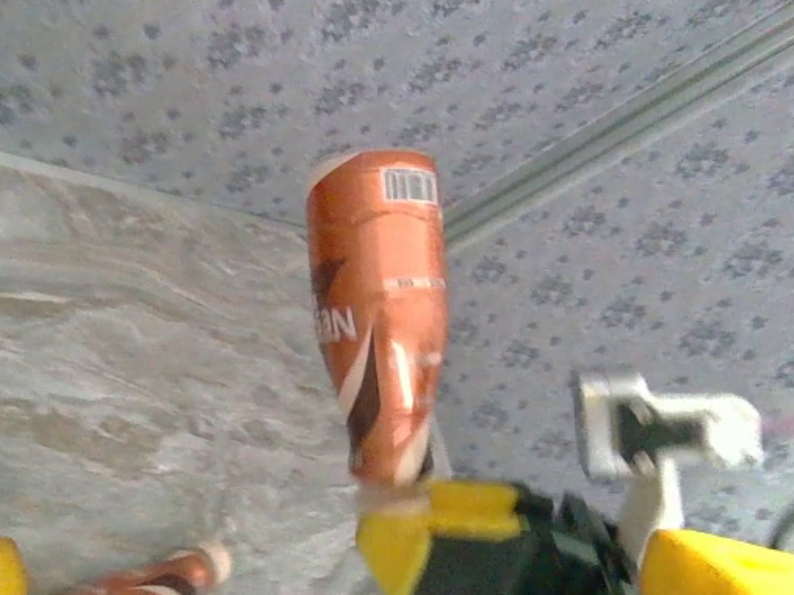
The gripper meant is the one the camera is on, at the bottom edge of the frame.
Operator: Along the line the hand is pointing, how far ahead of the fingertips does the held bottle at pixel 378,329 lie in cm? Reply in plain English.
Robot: Looks like 15.0 centimetres.
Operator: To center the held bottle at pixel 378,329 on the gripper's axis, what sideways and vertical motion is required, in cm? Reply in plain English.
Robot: The sideways and vertical offset from the gripper's axis to the held bottle at pixel 378,329 is 2.0 centimetres right and 2.9 centimetres down.
